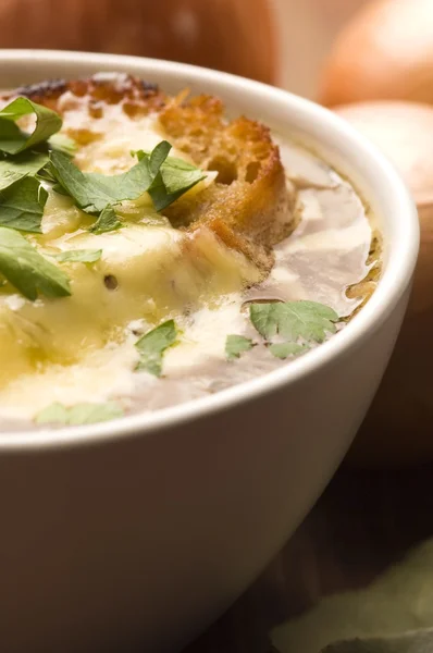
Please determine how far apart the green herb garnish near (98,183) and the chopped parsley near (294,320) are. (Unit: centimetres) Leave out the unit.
5.3
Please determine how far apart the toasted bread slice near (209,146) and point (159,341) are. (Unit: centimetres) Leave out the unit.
7.6
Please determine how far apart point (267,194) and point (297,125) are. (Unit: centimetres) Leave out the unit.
5.2
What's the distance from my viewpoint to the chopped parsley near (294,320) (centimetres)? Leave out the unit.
30.5
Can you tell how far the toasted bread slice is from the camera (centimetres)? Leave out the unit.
35.2
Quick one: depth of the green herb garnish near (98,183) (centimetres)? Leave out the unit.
31.9
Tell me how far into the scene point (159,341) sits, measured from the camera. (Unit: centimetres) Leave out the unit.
29.3
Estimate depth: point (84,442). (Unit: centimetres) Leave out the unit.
25.9
